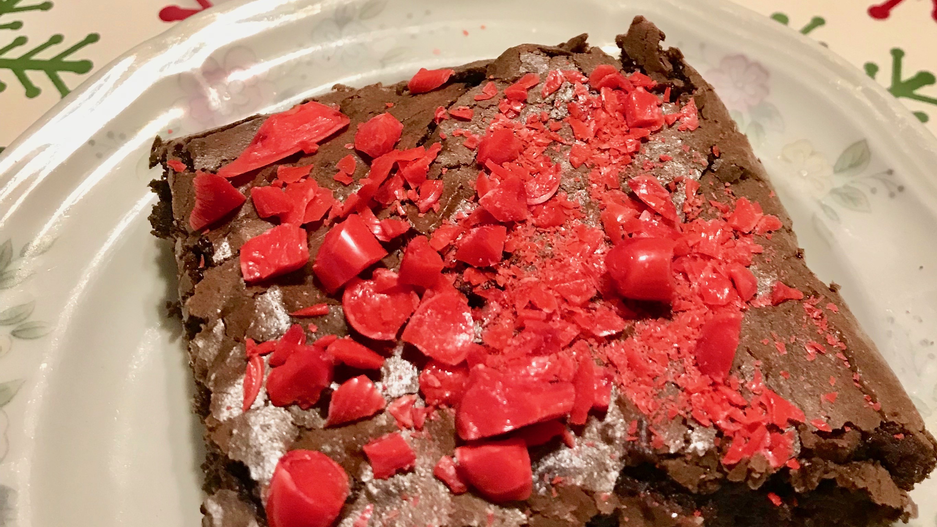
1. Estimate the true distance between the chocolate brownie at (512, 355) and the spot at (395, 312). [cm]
1.3 cm
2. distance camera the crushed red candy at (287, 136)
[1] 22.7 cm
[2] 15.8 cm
2
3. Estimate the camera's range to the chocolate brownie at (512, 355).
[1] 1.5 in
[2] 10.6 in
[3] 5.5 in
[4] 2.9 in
3
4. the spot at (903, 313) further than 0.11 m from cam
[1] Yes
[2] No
1
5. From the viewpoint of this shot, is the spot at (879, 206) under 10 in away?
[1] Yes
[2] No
1
